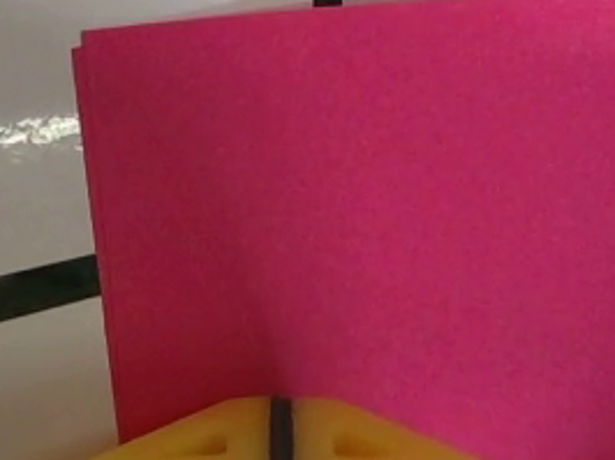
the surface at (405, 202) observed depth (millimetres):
96
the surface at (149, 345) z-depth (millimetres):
87
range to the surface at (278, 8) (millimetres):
91
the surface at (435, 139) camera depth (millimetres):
96
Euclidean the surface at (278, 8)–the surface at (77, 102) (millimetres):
24
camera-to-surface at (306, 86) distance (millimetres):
88
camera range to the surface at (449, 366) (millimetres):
103
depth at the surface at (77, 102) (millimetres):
79
